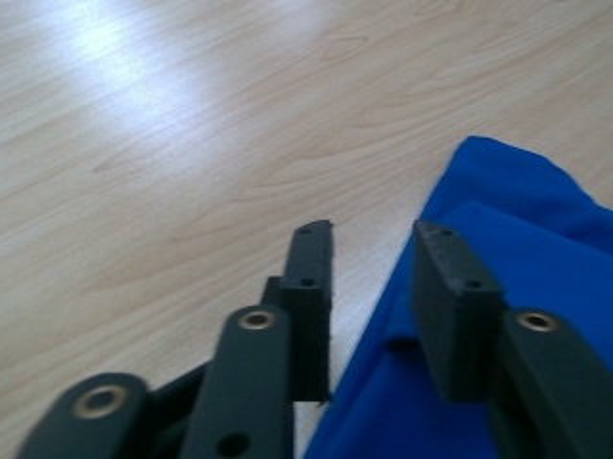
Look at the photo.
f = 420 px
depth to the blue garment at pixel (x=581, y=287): 11.7 centimetres
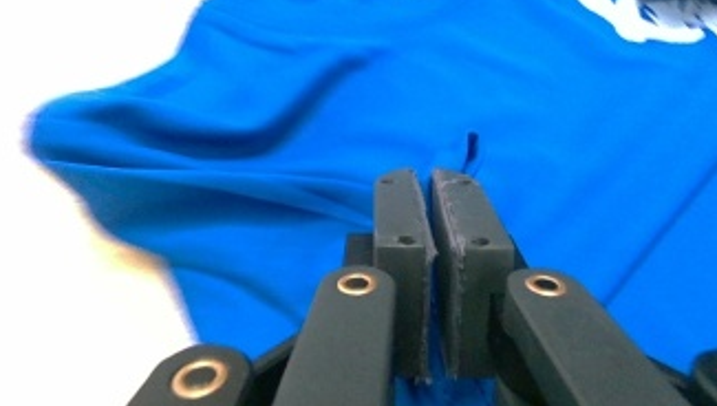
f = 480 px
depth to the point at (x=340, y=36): 17.2 centimetres
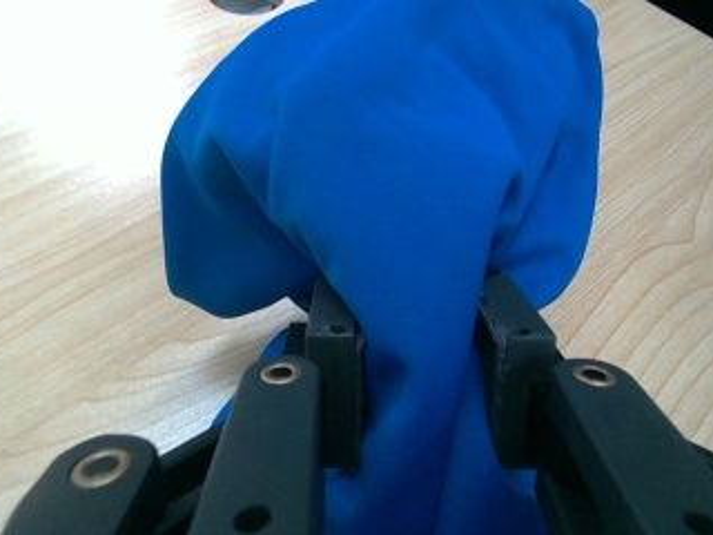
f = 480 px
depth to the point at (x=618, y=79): 30.3 centimetres
